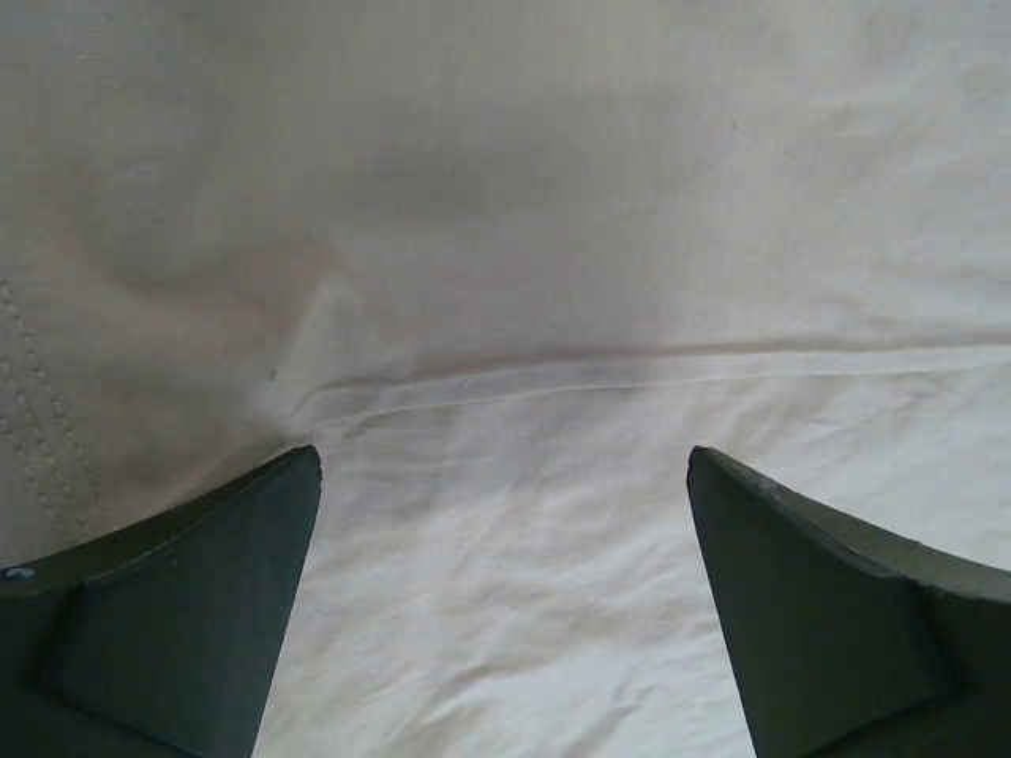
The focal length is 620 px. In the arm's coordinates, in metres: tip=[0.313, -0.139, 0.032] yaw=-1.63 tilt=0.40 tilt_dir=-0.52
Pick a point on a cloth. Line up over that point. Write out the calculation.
Cloth: at (523, 283)
Where the gripper would land: (484, 421)
Offset right in the image ≈ 0.011 m
Offset up in the image ≈ 0.038 m
Image right, in the arm's axes = (cos(yaw), sin(yaw)) = (cos(-1.63), sin(-1.63)) = (-0.059, -0.998)
Image up, in the arm's axes = (-sin(yaw), cos(yaw)) = (0.998, -0.059)
Move = offset right × image right + offset up × image up = 0.011 × (-0.059, -0.998) + 0.038 × (0.998, -0.059) = (0.037, -0.013) m
New position = tip + move = (0.313, -0.139) + (0.037, -0.013) = (0.350, -0.152) m
Distance to move = √(0.037² + (-0.013)²) = 0.039 m
Lined up to begin with (within 0.02 m)? 0.039 ≥ 0.02, so no
